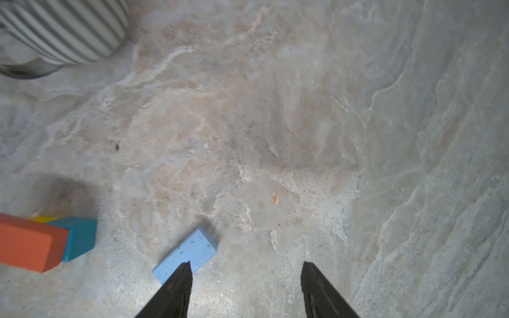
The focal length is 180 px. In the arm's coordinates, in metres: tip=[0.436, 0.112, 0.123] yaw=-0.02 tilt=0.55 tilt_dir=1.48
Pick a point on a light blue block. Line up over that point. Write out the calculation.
Light blue block: at (195, 251)
Spot straight below the gripper: (239, 228)
Offset right in the picture: about -0.044 m
Offset up in the picture: about -0.016 m
Picture right, in the arm's axes = (cos(yaw), sin(yaw)) = (cos(-0.02), sin(-0.02)) = (1.000, -0.020)
Picture up, in the arm's axes = (-sin(yaw), cos(yaw)) = (0.020, 1.000)
Move = offset right * picture right + offset up * picture up = -0.044 * (1.000, -0.020) + (-0.016) * (0.020, 1.000) = (-0.044, -0.015) m
Goal = tip + move = (0.436, 0.112) + (-0.044, -0.015) = (0.392, 0.097) m
Length of the move = sqrt((-0.044)^2 + (-0.015)^2) = 0.046 m
Lined up to begin with (within 0.02 m)? 0.046 >= 0.02, so no
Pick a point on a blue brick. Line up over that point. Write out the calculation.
Blue brick: at (82, 228)
Spot straight below the gripper: (239, 228)
Offset right in the picture: about -0.150 m
Offset up in the picture: about 0.008 m
Picture right, in the arm's axes = (cos(yaw), sin(yaw)) = (cos(-0.02), sin(-0.02)) = (1.000, -0.020)
Picture up, in the arm's axes = (-sin(yaw), cos(yaw)) = (0.020, 1.000)
Move = offset right * picture right + offset up * picture up = -0.150 * (1.000, -0.020) + 0.008 * (0.020, 1.000) = (-0.150, 0.011) m
Goal = tip + move = (0.436, 0.112) + (-0.150, 0.011) = (0.286, 0.123) m
Length of the move = sqrt((-0.150)^2 + 0.011^2) = 0.150 m
Lined up to begin with (within 0.02 m)? 0.150 >= 0.02, so no
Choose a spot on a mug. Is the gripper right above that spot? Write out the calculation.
Mug: at (75, 31)
Spot straight below the gripper: (239, 228)
Offset right in the picture: about -0.130 m
Offset up in the picture: about 0.158 m
Picture right, in the arm's axes = (cos(yaw), sin(yaw)) = (cos(-0.02), sin(-0.02)) = (1.000, -0.020)
Picture up, in the arm's axes = (-sin(yaw), cos(yaw)) = (0.020, 1.000)
Move = offset right * picture right + offset up * picture up = -0.130 * (1.000, -0.020) + 0.158 * (0.020, 1.000) = (-0.127, 0.161) m
Goal = tip + move = (0.436, 0.112) + (-0.127, 0.161) = (0.309, 0.273) m
Length of the move = sqrt((-0.127)^2 + 0.161^2) = 0.205 m
Lined up (within 0.02 m)? 0.205 >= 0.02, so no
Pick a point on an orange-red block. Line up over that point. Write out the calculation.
Orange-red block: at (38, 240)
Spot straight below the gripper: (239, 228)
Offset right in the picture: about -0.159 m
Offset up in the picture: about 0.005 m (measured in the arm's xy plane; from this camera angle, the point appears below the landing spot)
Picture right, in the arm's axes = (cos(yaw), sin(yaw)) = (cos(-0.02), sin(-0.02)) = (1.000, -0.020)
Picture up, in the arm's axes = (-sin(yaw), cos(yaw)) = (0.020, 1.000)
Move = offset right * picture right + offset up * picture up = -0.159 * (1.000, -0.020) + 0.005 * (0.020, 1.000) = (-0.159, 0.008) m
Goal = tip + move = (0.436, 0.112) + (-0.159, 0.008) = (0.277, 0.120) m
Length of the move = sqrt((-0.159)^2 + 0.008^2) = 0.159 m
Lined up to begin with (within 0.02 m)? 0.159 >= 0.02, so no
